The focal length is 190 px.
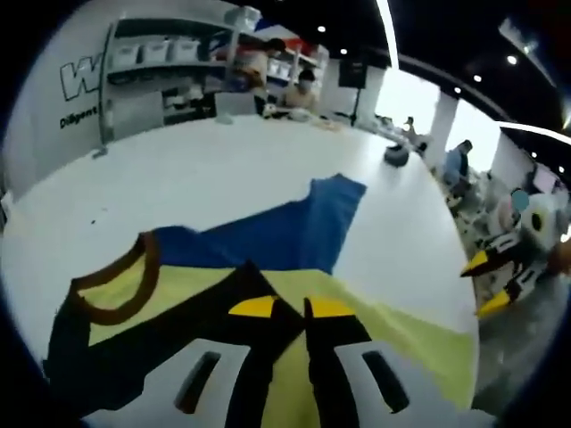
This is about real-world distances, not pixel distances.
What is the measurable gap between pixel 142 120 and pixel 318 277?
1.78m

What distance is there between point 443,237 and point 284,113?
43.50 inches

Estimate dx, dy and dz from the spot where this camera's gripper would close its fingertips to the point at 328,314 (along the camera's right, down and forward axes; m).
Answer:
(0.022, 0.000, -0.037)

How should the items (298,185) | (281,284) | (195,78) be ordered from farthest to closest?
(195,78) > (298,185) > (281,284)

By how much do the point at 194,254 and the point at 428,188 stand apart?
79.9cm

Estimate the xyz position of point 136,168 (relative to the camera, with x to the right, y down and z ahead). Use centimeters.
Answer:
(-39.0, -11.7, 35.3)

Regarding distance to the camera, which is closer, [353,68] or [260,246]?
[260,246]

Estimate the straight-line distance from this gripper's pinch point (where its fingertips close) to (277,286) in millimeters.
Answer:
72

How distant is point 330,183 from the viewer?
43.3 centimetres

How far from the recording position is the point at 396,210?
0.39 metres

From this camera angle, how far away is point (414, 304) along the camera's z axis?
0.638ft

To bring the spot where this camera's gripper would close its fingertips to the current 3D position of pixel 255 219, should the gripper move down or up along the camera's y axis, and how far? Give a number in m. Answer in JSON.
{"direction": "up", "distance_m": 0.044}

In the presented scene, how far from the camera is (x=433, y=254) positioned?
11.22 inches

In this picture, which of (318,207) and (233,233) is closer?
(233,233)

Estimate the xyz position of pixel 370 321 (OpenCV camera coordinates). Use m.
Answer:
(0.086, 0.114, 0.168)

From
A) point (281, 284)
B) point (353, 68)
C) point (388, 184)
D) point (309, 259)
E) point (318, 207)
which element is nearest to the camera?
point (281, 284)

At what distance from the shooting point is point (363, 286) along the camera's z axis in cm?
21.4

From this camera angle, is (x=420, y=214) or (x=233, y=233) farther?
(x=420, y=214)

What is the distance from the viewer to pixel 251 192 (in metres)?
0.34

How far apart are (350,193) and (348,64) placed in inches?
77.19

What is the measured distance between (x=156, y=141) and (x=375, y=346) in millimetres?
770

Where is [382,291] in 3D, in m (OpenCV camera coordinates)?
(0.118, 0.097, 0.210)

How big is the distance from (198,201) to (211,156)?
0.710ft

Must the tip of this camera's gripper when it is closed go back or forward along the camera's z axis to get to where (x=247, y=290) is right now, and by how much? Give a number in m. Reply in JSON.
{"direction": "forward", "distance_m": 0.054}

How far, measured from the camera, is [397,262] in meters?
0.26

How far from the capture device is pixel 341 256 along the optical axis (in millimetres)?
252

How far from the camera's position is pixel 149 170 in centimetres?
35.3
